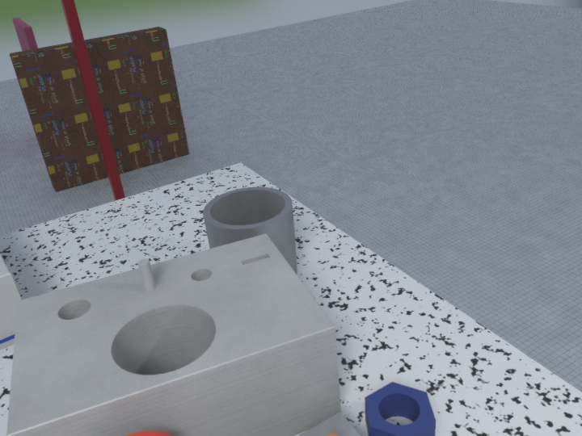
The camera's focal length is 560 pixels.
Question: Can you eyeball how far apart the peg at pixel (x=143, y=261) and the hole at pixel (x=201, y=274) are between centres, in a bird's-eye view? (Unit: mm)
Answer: 29 millimetres

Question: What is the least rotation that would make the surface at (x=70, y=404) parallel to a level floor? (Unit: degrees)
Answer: 0°

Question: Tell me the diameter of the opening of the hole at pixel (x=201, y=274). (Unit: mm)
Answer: 12 millimetres

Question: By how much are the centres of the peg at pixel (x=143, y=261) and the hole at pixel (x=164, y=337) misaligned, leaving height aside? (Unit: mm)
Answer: 46 millimetres

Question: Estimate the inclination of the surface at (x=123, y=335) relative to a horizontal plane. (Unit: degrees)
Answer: 90°

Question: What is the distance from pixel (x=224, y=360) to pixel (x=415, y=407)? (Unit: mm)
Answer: 104 millimetres

